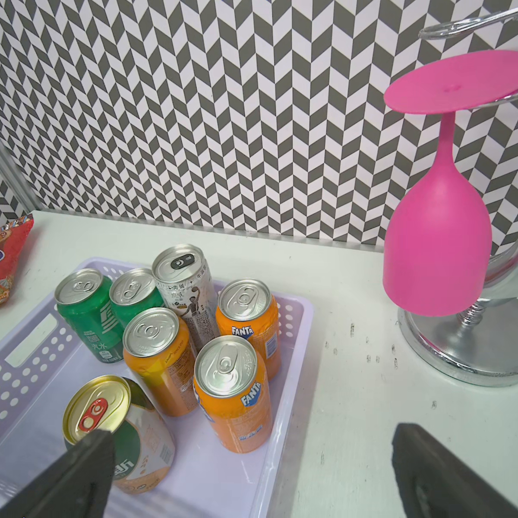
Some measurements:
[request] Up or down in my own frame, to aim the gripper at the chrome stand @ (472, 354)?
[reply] Move the gripper down.
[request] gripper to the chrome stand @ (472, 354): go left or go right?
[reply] Confirmed: right.
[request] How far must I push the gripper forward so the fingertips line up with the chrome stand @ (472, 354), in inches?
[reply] Looks like 7.5 in.
